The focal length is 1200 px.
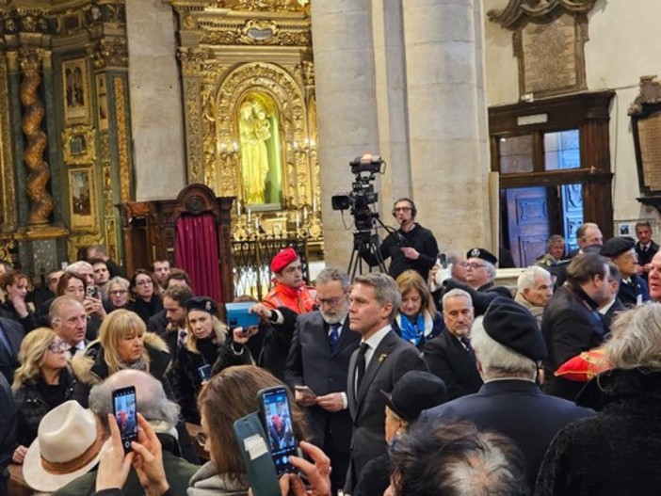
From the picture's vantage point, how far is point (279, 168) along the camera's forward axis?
2155 centimetres

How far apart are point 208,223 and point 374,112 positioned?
3.65 m

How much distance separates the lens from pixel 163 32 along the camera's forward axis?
18016mm

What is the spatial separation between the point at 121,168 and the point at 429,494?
52.4 feet

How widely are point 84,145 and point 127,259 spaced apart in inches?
125

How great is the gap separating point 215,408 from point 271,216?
58.3 ft

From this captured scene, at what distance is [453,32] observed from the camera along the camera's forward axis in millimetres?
12414

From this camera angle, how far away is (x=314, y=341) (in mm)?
6734

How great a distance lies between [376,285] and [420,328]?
2.23 meters

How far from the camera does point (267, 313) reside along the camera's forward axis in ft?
23.4

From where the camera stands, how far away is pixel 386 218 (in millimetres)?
13078

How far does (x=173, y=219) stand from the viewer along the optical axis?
48.9 feet

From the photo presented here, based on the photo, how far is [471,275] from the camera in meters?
8.23

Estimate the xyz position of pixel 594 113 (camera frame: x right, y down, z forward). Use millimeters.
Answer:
(4288, -2186, 19531)

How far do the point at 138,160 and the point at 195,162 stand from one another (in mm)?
1121

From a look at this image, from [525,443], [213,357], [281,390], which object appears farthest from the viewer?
[213,357]

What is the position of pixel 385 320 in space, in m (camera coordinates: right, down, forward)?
(0.26, 0.34, 5.72)

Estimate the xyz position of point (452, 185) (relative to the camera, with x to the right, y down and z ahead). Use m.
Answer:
(1.28, -0.65, 12.60)

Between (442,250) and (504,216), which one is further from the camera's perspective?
(504,216)

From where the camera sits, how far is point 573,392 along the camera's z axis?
504cm

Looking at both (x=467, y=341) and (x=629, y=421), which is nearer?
(x=629, y=421)

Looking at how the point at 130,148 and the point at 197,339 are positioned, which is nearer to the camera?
the point at 197,339

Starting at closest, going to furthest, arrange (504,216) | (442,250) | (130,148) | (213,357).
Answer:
(213,357) → (442,250) → (130,148) → (504,216)
